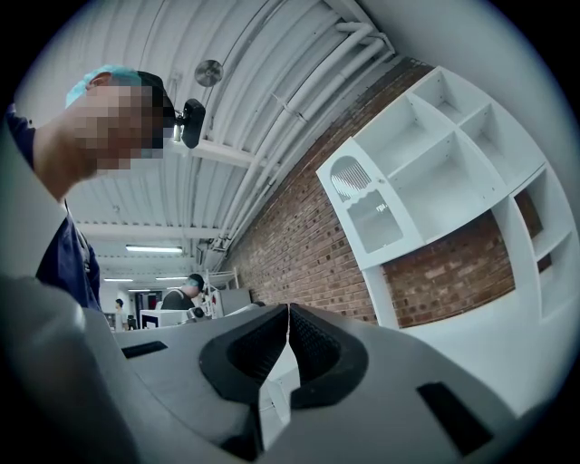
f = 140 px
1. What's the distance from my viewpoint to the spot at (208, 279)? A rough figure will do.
238 cm.
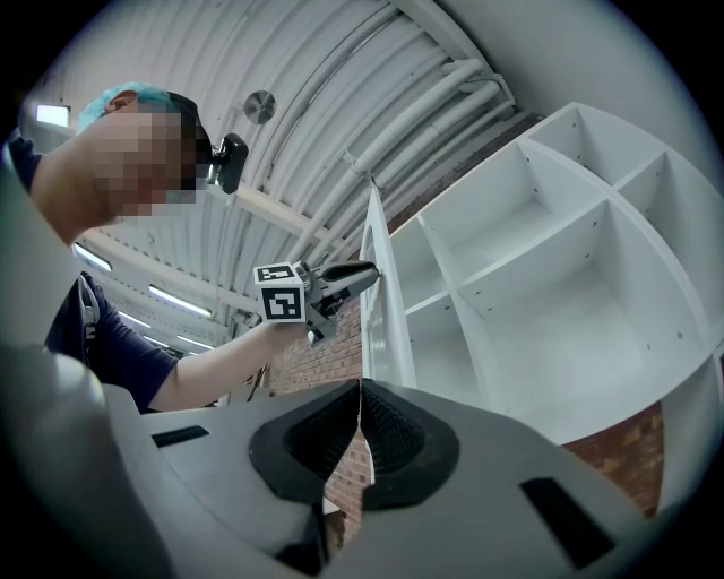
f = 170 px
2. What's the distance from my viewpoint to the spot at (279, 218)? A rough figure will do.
135 cm.
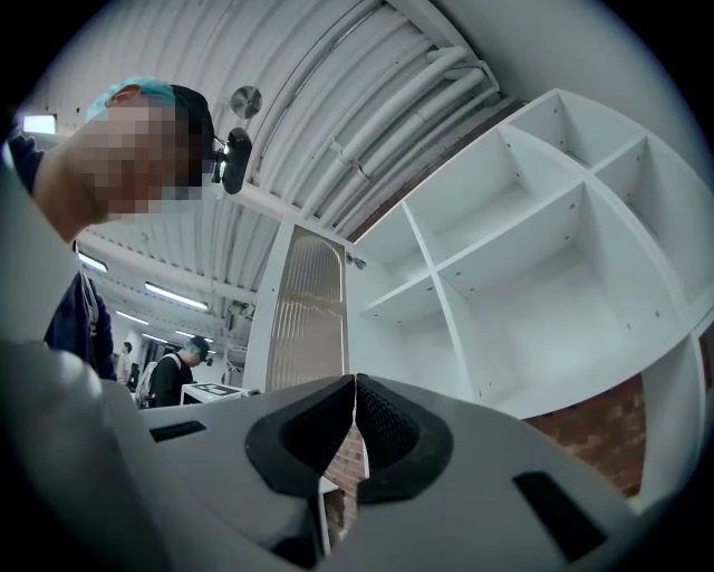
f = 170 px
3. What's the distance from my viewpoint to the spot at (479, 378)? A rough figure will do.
28 cm.
